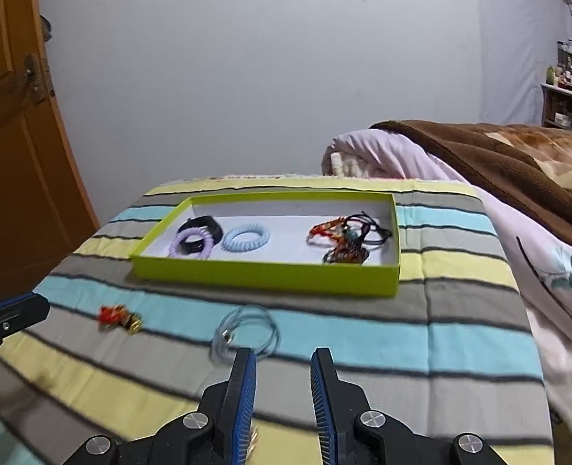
depth to point (387, 131) (m):
0.747
point (249, 294) z distance from camera (m):
0.295
point (266, 152) depth from viewpoint (m):
1.429
depth to point (364, 33) (m):
1.251
far object point (276, 462) vs point (96, 452):
point (276, 462)
depth to point (348, 442) (m):
0.067
